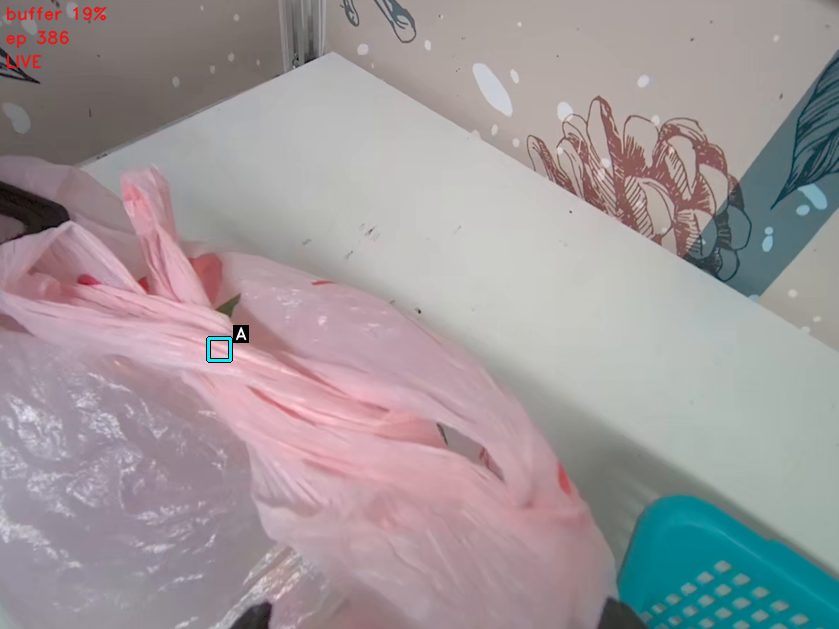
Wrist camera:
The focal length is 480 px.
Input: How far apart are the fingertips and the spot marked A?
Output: 98 millimeters
